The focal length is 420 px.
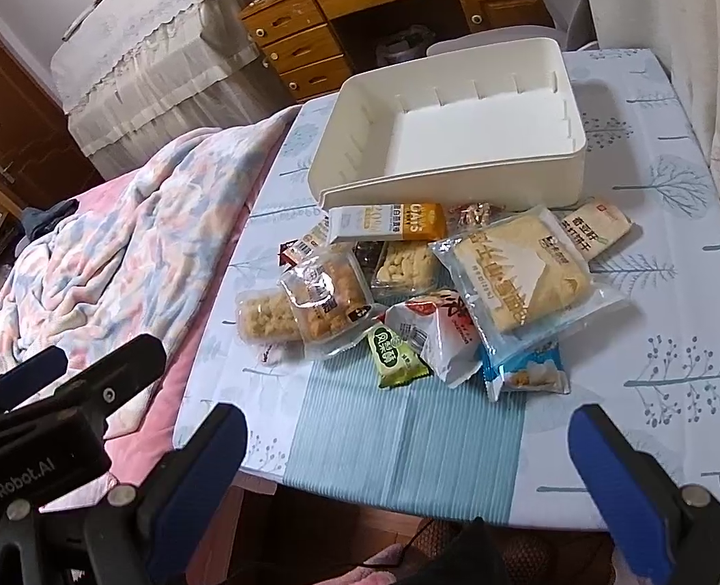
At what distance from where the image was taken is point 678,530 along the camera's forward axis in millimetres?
56

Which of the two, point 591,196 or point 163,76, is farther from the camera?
point 163,76

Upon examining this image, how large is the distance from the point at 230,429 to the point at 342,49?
5.415ft

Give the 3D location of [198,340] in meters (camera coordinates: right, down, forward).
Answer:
(-0.324, 0.095, 0.790)

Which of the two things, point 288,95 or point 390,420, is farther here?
point 288,95

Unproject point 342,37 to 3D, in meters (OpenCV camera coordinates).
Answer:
(-0.095, -0.997, 1.427)

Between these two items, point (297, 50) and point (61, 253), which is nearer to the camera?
point (61, 253)

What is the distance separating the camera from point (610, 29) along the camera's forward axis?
0.495 m

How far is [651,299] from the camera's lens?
324 millimetres

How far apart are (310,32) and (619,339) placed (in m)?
1.544

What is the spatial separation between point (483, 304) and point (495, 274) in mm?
33

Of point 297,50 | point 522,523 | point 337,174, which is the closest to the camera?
point 522,523

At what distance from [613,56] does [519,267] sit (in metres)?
0.457

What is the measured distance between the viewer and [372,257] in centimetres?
47.6

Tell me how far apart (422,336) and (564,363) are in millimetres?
133

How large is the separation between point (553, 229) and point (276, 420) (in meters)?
0.357

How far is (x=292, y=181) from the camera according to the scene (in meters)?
0.653

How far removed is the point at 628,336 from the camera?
1.054 feet

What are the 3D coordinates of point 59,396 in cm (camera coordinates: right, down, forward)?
(-9.9, 3.3, 10.7)

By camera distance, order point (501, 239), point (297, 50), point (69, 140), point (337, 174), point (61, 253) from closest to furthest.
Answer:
point (501, 239)
point (337, 174)
point (61, 253)
point (297, 50)
point (69, 140)

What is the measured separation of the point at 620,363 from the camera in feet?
1.031

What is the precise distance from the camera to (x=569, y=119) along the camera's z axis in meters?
0.446

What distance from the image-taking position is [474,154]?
509 mm
